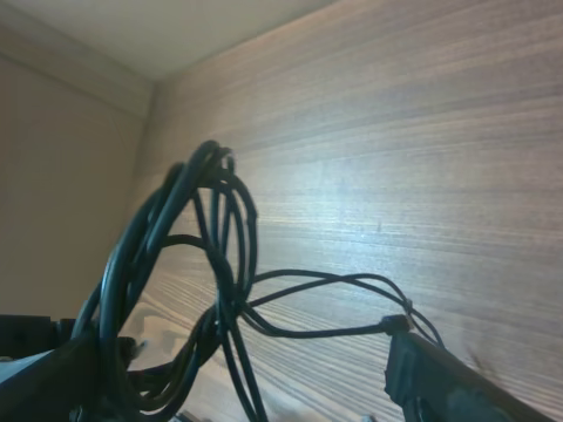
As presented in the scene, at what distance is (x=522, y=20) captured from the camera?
1.463 ft

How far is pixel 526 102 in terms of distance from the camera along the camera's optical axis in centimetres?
42.4

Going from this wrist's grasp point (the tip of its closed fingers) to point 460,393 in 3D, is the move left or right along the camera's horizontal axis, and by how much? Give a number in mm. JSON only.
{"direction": "right", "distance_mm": 39}

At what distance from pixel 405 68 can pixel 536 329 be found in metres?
0.35

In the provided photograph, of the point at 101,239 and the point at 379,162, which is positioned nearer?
the point at 379,162

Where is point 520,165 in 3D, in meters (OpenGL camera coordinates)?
(0.248, 0.047, -0.414)

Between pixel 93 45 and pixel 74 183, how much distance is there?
341 mm

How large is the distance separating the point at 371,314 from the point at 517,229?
0.19m

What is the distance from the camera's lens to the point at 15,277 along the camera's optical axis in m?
0.82

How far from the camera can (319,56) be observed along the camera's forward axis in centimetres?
64.3

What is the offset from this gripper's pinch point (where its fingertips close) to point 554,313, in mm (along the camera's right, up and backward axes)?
(258, -60, -273)

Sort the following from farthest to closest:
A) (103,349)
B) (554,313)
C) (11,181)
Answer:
(11,181), (554,313), (103,349)

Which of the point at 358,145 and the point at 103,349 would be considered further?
the point at 358,145

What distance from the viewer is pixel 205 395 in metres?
0.64

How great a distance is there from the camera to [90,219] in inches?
36.21

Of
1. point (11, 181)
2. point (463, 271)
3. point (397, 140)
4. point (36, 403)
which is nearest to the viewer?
point (36, 403)

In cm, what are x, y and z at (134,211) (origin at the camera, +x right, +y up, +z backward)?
(-37.7, -0.1, -94.5)

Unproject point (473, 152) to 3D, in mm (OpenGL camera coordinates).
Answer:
(217, 66, -447)

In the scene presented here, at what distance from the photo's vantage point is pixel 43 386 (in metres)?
0.06

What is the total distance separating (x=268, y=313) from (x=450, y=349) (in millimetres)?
266

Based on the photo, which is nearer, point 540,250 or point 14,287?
point 540,250

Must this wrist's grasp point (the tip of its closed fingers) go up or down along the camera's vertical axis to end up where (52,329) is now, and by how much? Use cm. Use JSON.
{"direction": "down", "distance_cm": 2.3}

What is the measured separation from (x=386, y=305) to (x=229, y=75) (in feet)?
1.90

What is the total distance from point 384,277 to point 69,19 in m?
0.84

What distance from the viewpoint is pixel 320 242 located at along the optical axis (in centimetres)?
55.7

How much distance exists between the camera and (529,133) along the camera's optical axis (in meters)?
0.41

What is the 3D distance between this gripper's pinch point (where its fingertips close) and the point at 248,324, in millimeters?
541
